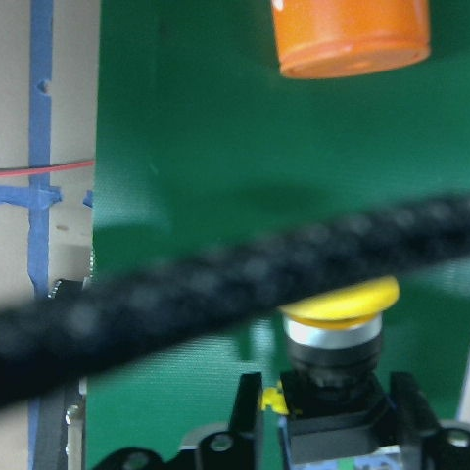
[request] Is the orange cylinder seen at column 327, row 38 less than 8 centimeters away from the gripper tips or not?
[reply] Nope
